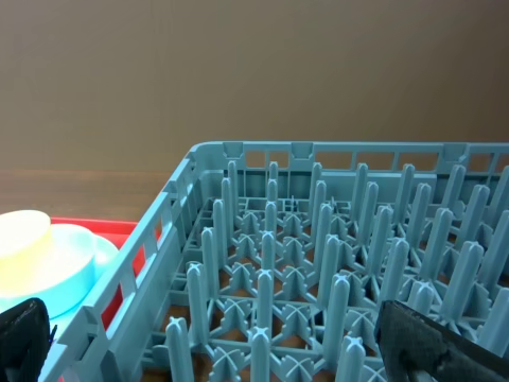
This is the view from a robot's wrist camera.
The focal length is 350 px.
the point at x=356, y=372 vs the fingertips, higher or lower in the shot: Lower.
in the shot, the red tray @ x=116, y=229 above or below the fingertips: Above.
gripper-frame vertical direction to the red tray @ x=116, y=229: Down.
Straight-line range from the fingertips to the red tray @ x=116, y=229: 397 mm.
